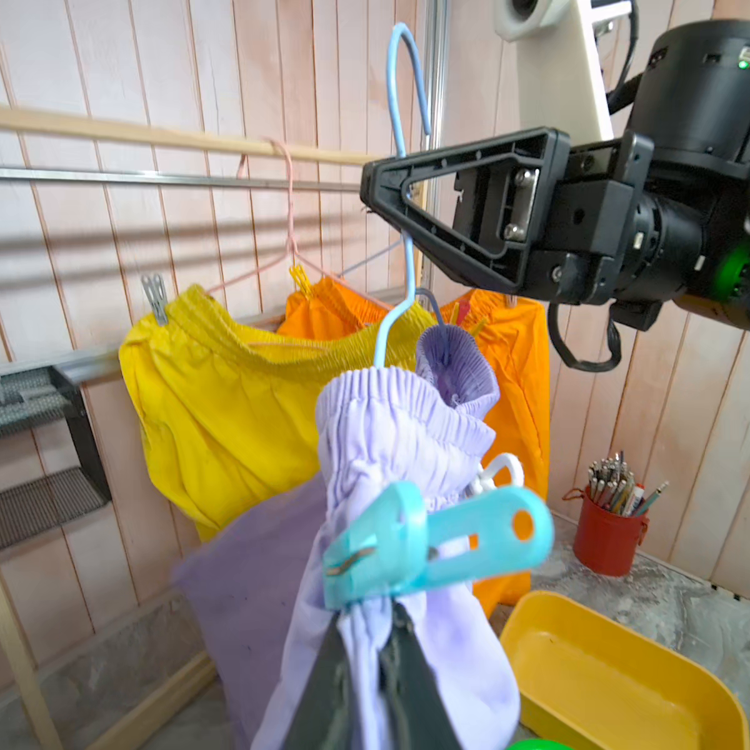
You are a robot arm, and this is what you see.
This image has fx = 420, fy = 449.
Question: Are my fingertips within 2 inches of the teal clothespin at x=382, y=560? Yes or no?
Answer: Yes.

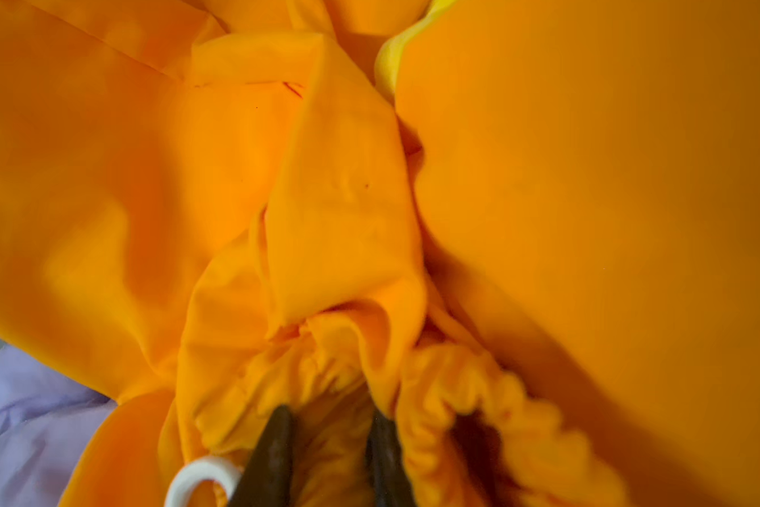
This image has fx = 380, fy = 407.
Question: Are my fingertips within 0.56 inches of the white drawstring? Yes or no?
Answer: No.

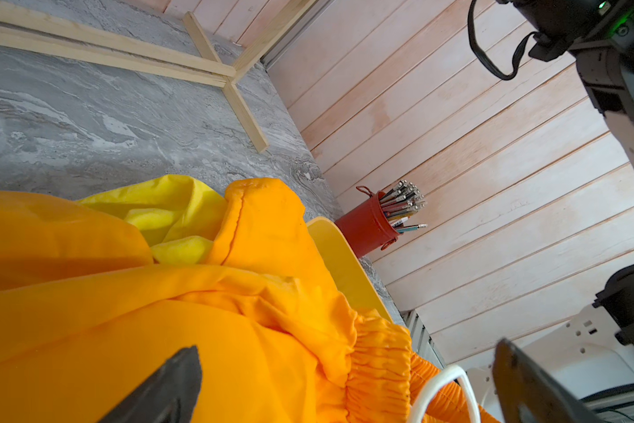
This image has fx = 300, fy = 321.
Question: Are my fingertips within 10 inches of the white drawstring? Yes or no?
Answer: Yes.

